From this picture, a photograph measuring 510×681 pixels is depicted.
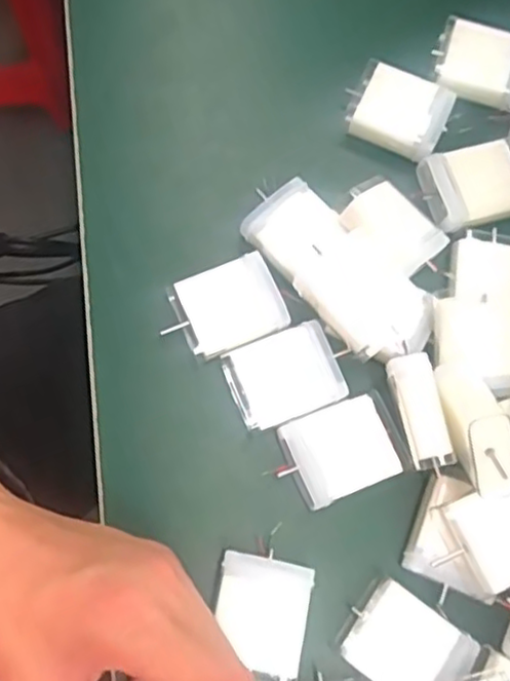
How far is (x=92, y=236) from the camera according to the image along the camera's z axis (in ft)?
1.160

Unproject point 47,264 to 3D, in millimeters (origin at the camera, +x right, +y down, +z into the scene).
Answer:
(-186, -68, 605)

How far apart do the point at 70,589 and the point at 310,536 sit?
0.123 metres

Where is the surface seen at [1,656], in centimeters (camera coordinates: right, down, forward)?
(-9.9, 12.3, 26.0)

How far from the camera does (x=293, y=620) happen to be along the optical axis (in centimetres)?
30.0

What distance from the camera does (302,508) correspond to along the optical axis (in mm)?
331

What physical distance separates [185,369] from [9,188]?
969 millimetres

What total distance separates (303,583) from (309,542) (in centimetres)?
2.8

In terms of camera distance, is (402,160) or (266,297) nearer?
(266,297)

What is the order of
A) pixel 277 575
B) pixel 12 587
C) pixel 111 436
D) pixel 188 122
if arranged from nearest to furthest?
pixel 12 587 → pixel 277 575 → pixel 111 436 → pixel 188 122

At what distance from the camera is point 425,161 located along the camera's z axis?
37.4cm

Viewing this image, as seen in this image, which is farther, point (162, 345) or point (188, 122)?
point (188, 122)

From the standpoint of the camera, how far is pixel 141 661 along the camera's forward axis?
0.770 feet

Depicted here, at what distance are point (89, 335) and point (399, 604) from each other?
0.633ft

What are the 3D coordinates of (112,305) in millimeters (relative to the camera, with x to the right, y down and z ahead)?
(-73, -18, 347)

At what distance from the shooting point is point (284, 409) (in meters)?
0.330

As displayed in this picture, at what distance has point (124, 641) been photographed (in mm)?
238

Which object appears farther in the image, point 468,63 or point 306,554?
point 468,63

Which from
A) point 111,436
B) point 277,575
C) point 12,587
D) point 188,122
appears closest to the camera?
point 12,587

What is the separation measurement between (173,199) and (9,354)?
0.195 metres

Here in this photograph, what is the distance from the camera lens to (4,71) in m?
1.035

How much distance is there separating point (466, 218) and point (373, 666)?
0.727ft

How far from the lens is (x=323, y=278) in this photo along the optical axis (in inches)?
13.18
